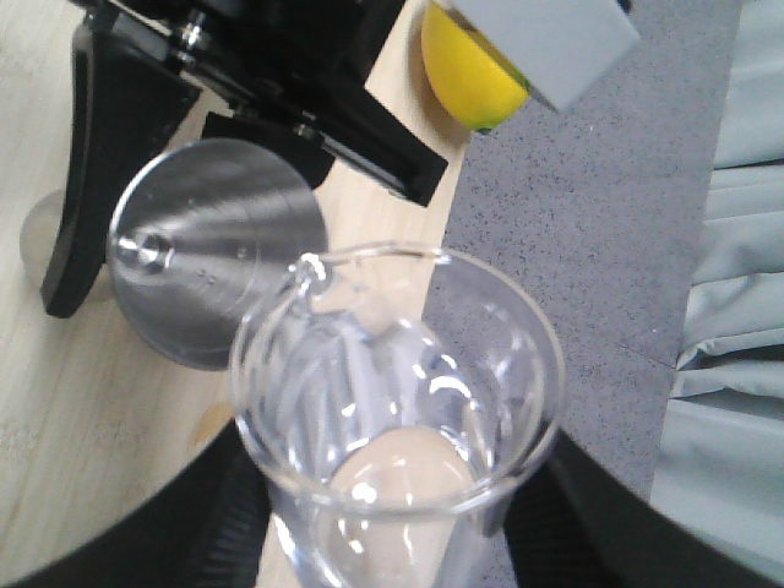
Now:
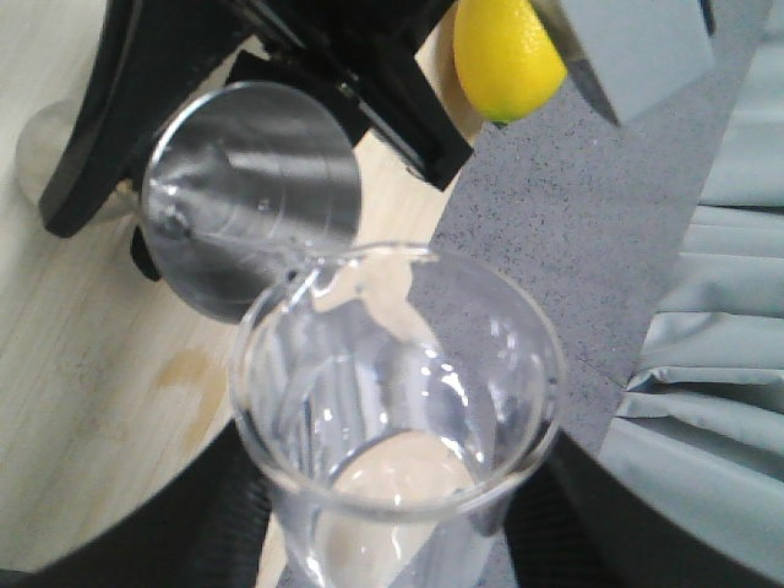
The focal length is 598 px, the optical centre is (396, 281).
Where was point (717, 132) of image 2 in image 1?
[718, 94]
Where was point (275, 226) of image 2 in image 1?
[254, 270]
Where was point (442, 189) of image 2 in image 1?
[425, 205]
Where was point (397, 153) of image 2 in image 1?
[375, 180]
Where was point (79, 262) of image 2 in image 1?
[99, 338]
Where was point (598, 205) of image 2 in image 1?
[607, 189]
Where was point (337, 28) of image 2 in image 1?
[281, 76]
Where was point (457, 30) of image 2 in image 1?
[424, 49]
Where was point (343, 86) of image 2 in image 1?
[302, 127]
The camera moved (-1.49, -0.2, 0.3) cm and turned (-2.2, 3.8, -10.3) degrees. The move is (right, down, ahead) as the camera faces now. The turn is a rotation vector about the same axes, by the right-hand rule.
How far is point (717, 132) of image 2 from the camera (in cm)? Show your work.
Match in image 1: (718, 94)
Lens distortion: small
With the camera's turn undone = (718, 94) rotated by (2.2, -3.8, 10.3) degrees = (701, 132)
Disparity in x = 701 − 717 = -16 px
Pixels from centre = 701 − 396 = 305 px
Depth = (focal length × move right − pixels from centre × move ahead) ÷ disparity = (598 × (-1.49) − 305 × 0.3) ÷ (-16) = (-891.02 − 91.5) ÷ (-16) = -982.52 ÷ (-16) = 61.4 cm
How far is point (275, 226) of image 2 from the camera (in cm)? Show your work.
Match in image 1: (254, 270)
Lens distortion: small
With the camera's turn undone = (254, 270) rotated by (2.2, -3.8, 10.3) degrees = (218, 217)
Disparity in x = 218 − 275 = -57 px
Pixels from centre = 218 − 396 = -178 px
Depth = (focal length × move right − pixels from centre × move ahead) ÷ disparity = (598 × (-1.49) − (-178) × 0.3) ÷ (-57) = (-891.02 − (-53.4)) ÷ (-57) = -837.62 ÷ (-57) = 14.7 cm
